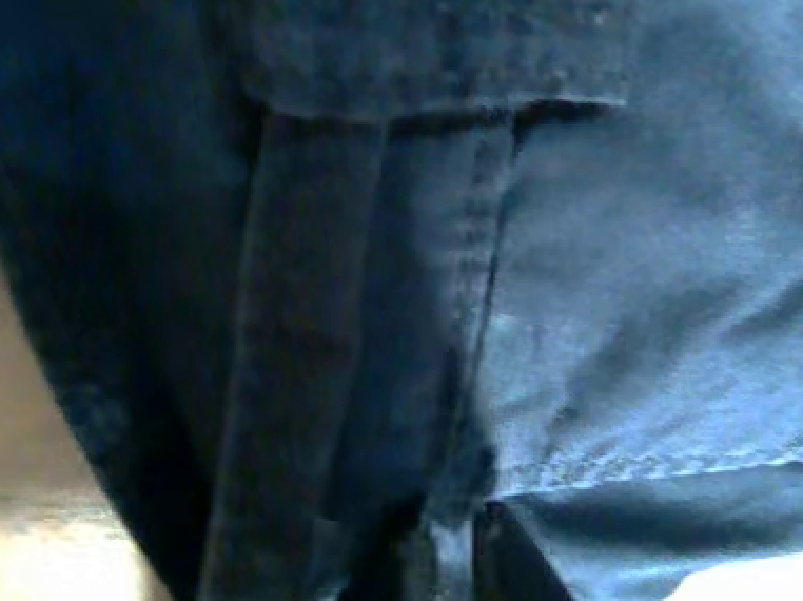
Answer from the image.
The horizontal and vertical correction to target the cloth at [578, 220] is 1.7cm right and 4.3cm up.
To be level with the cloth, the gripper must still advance 1.1cm.
